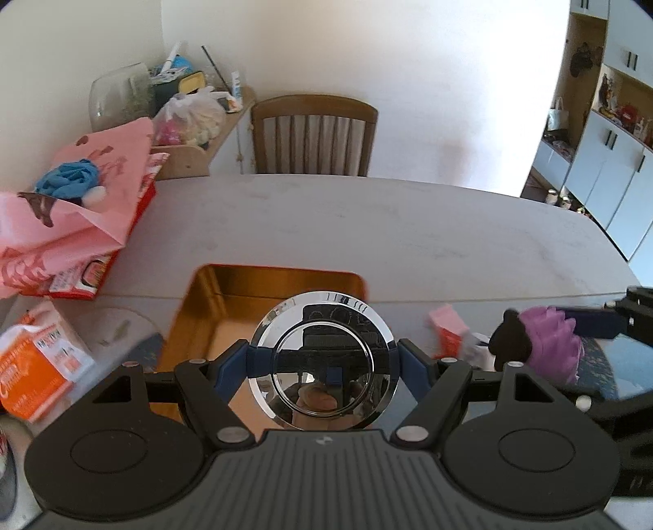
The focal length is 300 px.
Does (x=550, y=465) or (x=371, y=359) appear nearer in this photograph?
(x=550, y=465)

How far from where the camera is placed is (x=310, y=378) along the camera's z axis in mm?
130

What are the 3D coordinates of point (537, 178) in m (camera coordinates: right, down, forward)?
(2.086, -0.906, 2.330)

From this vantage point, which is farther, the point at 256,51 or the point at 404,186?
the point at 256,51

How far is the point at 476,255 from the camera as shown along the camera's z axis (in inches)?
17.36

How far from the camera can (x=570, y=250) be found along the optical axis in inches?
18.56

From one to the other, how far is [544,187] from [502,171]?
1603mm

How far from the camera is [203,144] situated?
0.623 metres

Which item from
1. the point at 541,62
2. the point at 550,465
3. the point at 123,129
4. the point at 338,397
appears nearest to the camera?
the point at 550,465

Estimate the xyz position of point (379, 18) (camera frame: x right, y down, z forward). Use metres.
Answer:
(0.197, -0.882, 0.779)

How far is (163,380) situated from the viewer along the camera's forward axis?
0.085 metres

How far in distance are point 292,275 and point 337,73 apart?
37.58 inches

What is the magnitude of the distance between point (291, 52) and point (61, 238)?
98.9 centimetres

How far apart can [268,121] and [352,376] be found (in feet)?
3.531

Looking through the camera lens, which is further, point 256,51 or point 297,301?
point 256,51

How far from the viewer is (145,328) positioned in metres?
0.325

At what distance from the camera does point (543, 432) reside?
48 mm

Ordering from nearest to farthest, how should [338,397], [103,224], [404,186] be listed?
1. [338,397]
2. [103,224]
3. [404,186]

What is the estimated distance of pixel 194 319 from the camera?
31.0 cm

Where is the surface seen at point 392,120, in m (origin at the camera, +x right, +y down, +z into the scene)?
(0.276, -0.595, 1.078)

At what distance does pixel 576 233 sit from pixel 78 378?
0.927m

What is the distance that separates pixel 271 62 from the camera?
0.899 m

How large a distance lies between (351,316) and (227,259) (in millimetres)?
313
